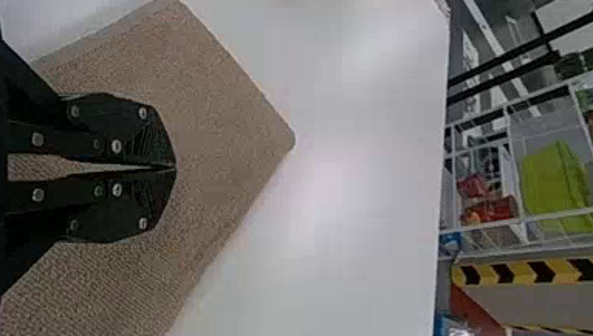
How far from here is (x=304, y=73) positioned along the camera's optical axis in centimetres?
42.9

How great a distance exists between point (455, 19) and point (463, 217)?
3.511 metres

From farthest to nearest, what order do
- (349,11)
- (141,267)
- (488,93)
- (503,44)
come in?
1. (503,44)
2. (488,93)
3. (349,11)
4. (141,267)

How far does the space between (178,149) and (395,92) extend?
0.428 meters

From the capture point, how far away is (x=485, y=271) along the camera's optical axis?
81.83 inches

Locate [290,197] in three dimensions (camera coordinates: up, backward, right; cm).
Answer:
(-3.1, -35.2, -0.7)

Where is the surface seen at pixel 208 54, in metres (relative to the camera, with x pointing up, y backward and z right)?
(0.108, -0.318, -0.085)

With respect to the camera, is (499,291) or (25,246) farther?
(499,291)

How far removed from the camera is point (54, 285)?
7.46 inches

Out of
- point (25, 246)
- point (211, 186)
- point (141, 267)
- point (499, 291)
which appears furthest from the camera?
point (499, 291)

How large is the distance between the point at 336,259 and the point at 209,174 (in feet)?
0.571

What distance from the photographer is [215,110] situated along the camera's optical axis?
0.307 meters

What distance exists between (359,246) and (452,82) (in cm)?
213.3

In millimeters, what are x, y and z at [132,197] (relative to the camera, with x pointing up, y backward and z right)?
(-14, -163, -81)

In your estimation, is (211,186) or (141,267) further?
(211,186)

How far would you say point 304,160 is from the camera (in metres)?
0.383

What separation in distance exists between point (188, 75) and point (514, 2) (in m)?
10.388

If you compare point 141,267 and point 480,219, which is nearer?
point 141,267

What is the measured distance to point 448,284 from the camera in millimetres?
2167

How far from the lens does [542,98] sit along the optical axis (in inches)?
69.08

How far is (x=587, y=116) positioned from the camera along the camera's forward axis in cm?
152.9

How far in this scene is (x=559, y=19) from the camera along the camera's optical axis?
9.067 m

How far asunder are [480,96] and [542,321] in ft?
8.401
